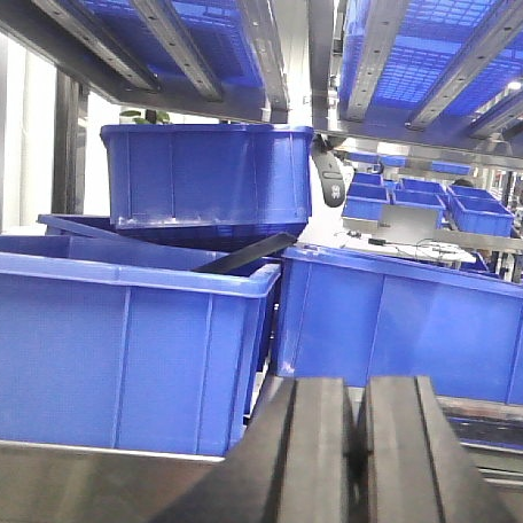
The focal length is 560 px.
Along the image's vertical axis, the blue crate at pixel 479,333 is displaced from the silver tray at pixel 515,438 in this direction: up.
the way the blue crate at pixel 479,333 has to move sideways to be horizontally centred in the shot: left.
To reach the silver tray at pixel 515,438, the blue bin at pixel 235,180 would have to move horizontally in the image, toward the right.
